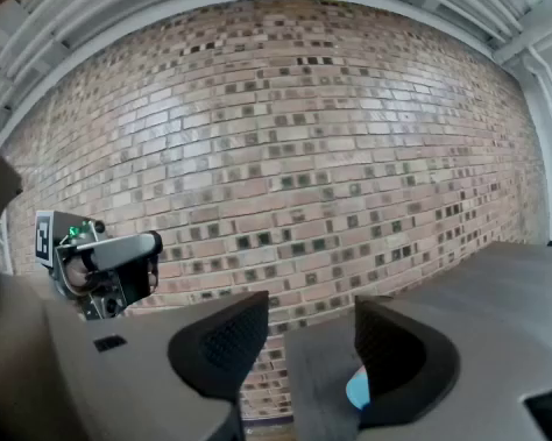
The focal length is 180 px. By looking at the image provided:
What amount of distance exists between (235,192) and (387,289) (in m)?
0.721

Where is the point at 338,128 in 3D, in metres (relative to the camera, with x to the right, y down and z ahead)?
(0.234, -0.360, 0.599)

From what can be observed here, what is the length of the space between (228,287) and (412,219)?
0.795 metres

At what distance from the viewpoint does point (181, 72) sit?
1.988 feet

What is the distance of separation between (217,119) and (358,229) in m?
0.688

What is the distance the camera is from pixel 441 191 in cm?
59.7

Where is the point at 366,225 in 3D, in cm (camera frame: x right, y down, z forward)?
(34.3, 2.2, 61.6)

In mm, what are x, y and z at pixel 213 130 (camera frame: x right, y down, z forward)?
(-245, -330, 615)

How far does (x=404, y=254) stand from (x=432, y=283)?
0.168 metres

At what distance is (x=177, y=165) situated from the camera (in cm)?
62.6

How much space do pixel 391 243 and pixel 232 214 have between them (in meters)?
0.633

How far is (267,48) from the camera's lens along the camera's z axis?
1.931ft

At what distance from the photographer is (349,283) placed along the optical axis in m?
0.630

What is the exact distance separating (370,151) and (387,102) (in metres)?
0.278

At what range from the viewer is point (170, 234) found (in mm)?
639

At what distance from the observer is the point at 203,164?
0.623 meters

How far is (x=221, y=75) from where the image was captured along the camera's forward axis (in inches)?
23.70

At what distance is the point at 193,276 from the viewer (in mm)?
645
